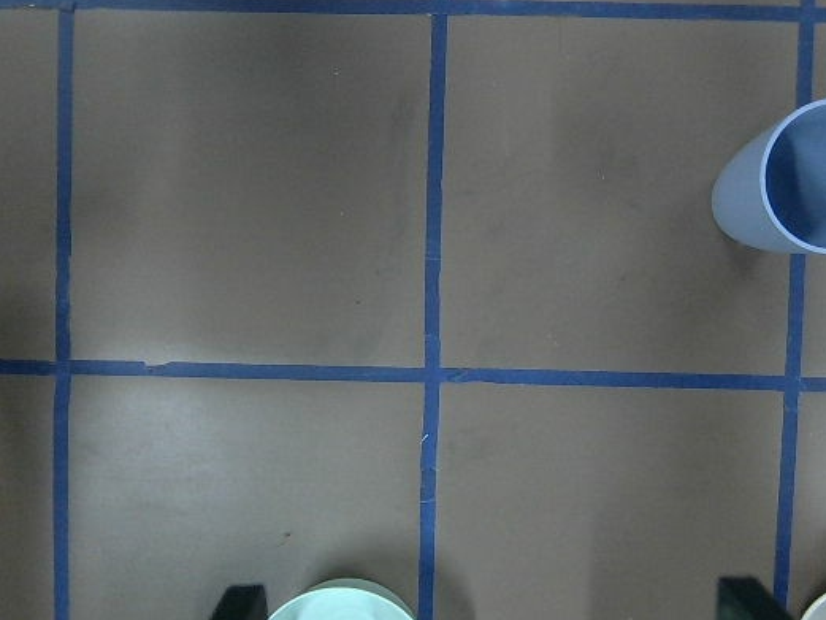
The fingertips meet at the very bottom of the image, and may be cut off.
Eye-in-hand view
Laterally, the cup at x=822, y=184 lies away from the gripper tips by 22.2 centimetres to the right.
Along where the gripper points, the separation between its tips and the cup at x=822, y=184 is 30.3 centimetres.
